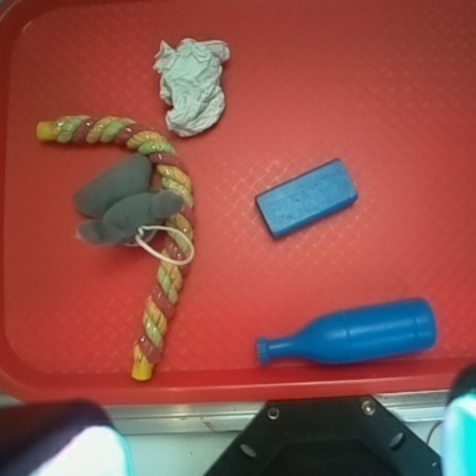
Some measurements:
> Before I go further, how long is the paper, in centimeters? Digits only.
6.5
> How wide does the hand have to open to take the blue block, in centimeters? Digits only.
3.0
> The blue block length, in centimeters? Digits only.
6.0
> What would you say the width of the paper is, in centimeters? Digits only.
4.0
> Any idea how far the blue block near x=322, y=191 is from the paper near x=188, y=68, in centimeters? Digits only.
12.0
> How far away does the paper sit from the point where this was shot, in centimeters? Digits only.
28.5
